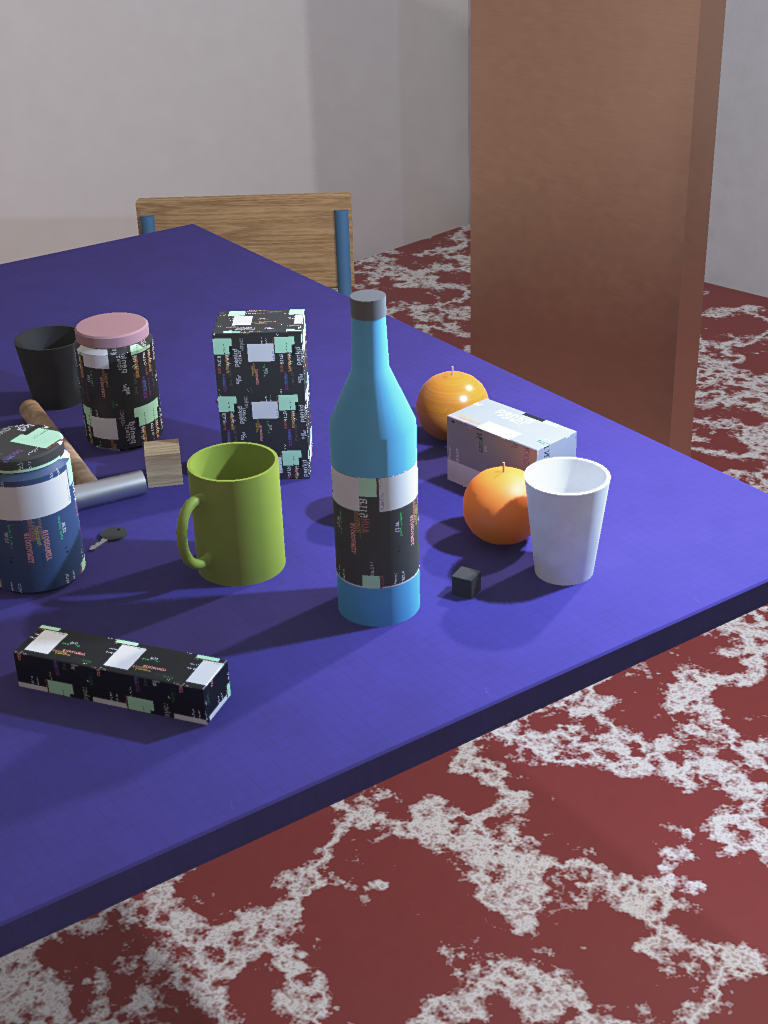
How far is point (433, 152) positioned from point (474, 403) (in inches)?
151.09

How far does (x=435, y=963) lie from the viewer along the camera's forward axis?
2.128m

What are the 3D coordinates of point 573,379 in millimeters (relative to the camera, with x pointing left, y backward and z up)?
(-424, -3182, 296)

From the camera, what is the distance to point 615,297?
298.7 cm

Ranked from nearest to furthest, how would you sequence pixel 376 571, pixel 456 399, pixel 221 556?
pixel 376 571 → pixel 221 556 → pixel 456 399

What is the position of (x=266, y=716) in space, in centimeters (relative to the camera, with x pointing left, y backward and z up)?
(9.7, -117.3, -16.9)

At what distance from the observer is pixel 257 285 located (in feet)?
7.040

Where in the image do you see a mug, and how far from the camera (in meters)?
(234,514), 1.325 meters

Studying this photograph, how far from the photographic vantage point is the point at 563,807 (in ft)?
7.987

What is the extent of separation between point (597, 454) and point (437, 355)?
35.5 cm

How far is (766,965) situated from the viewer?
2105 mm

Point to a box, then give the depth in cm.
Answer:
(265, 384), 150.8 cm

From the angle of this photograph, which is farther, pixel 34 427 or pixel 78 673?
pixel 34 427

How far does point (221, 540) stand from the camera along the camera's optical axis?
4.394 ft

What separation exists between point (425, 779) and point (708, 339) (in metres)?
2.283

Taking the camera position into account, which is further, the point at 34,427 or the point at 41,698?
the point at 34,427

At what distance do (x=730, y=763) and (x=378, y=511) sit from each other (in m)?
1.501

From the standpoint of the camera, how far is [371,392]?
1.200 meters

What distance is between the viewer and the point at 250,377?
1.505m
